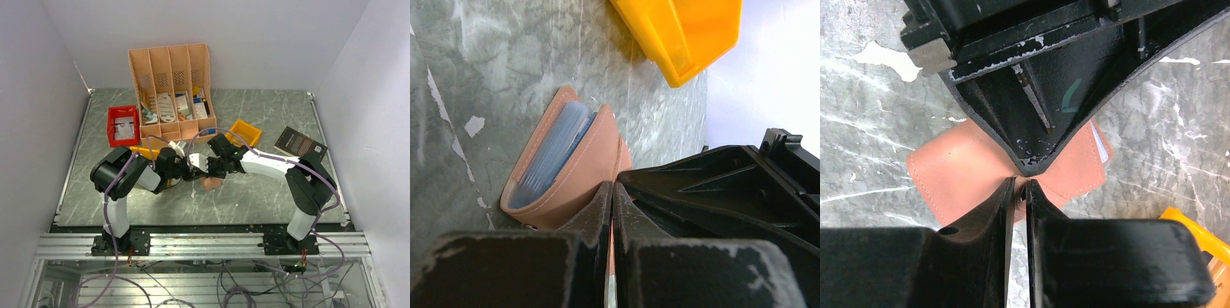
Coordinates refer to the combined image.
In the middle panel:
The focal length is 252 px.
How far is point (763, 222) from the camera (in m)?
0.107
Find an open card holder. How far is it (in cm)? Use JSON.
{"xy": [570, 173], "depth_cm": 11.5}
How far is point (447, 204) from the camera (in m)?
0.090
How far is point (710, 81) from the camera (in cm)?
63.5
